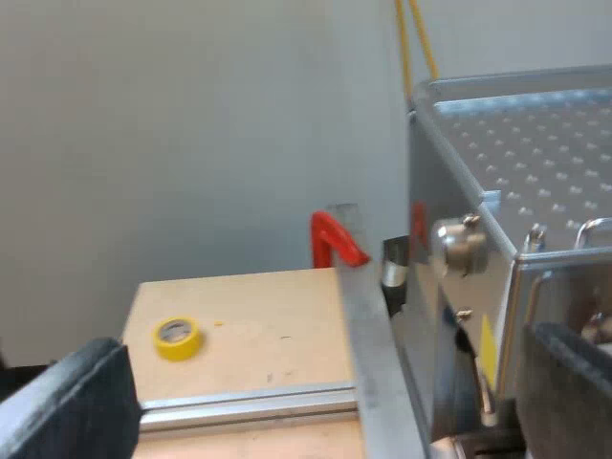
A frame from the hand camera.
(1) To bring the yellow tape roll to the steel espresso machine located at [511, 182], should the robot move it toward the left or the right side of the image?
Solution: right
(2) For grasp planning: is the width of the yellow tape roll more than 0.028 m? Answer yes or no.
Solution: yes
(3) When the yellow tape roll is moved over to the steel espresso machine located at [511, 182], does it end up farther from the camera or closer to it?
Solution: closer
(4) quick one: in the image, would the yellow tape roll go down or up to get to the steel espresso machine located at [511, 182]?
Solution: up
